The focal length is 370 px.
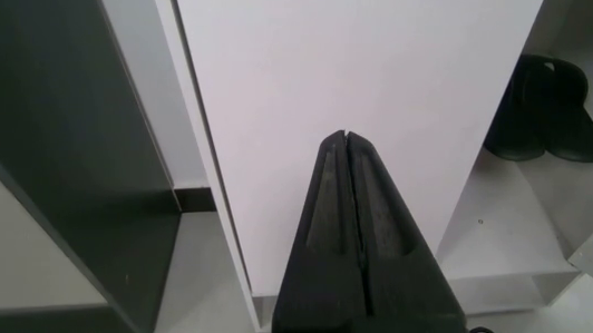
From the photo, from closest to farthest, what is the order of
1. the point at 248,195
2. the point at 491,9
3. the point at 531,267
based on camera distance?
the point at 491,9 < the point at 248,195 < the point at 531,267

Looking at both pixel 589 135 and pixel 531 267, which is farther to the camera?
pixel 531 267

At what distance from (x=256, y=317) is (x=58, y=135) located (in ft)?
1.137

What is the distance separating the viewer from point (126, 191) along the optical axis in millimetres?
517

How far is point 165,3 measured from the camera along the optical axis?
8.72 inches

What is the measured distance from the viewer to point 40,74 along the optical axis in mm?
356

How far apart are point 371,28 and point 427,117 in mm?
93

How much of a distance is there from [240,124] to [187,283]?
0.438 meters

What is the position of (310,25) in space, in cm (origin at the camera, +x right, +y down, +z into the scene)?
(0.9, -9.1, 23.4)

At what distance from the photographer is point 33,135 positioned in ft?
1.134

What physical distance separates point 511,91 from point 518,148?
0.093 meters

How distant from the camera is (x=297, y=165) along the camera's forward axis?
32.0 cm

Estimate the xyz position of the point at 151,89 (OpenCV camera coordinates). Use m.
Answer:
(-0.217, -0.115, 0.555)

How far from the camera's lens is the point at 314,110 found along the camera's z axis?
0.923ft

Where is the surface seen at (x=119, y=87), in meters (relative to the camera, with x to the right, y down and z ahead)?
(-0.240, -0.108, 0.507)

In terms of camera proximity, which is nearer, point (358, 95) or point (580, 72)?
point (358, 95)

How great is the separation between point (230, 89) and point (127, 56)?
0.330m

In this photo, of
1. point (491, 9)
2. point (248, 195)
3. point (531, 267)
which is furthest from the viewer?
point (531, 267)

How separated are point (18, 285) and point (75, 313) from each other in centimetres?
8.3

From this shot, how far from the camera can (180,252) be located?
673 millimetres

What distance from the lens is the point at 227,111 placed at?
0.915 ft

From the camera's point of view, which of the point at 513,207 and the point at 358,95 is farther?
the point at 513,207

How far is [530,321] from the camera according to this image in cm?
56.4
